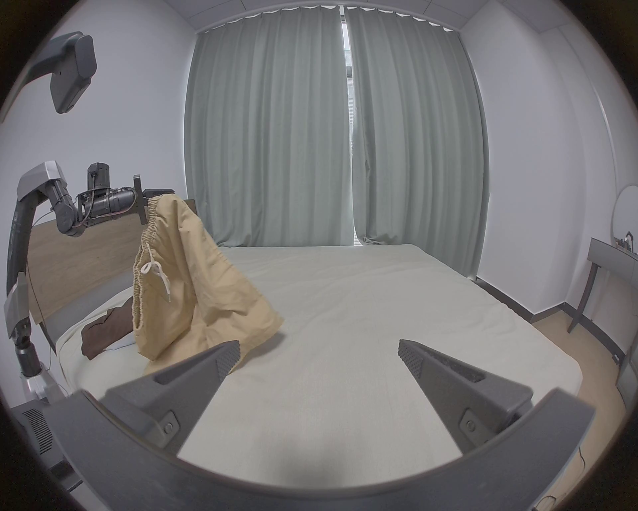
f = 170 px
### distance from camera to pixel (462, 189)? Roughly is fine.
47 inches

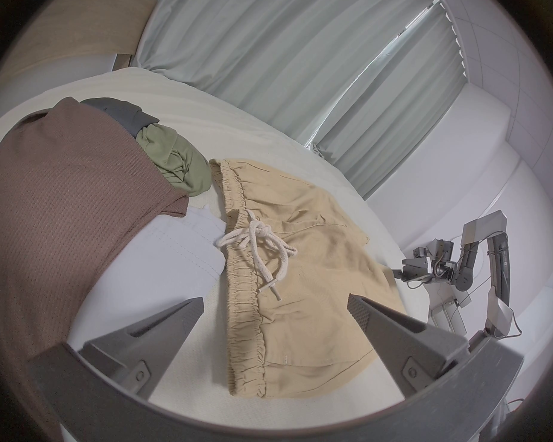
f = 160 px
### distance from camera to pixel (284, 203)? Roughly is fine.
10 inches

